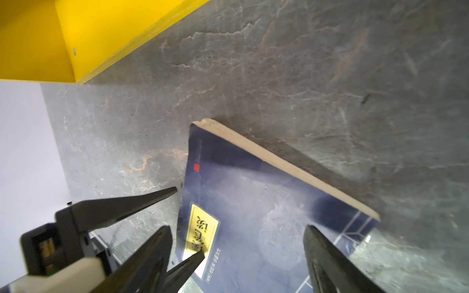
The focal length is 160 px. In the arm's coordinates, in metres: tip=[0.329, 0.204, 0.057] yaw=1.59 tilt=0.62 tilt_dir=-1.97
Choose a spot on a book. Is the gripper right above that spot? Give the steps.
Book: pixel (251, 199)
Going straight down, the gripper lands at: (260, 202)
Gap right in the picture: about -0.007 m
Gap up in the picture: about 0.000 m
Picture right, in the arm's axes = (cos(yaw), sin(yaw)) = (cos(1.59), sin(1.59)) = (-0.019, 1.000)
Picture up, in the arm's axes = (-sin(yaw), cos(yaw)) = (-1.000, -0.019)
Move = gap right * picture right + gap up * picture up = -0.007 * (-0.019, 1.000) + 0.000 * (-1.000, -0.019) = (0.000, -0.007) m
Goal = tip + move = (0.329, 0.204) + (0.000, -0.007) = (0.329, 0.197) m
Length of the move = sqrt(0.000^2 + (-0.007)^2) = 0.007 m
Lined up (within 0.02 m)? 0.007 < 0.02, so yes
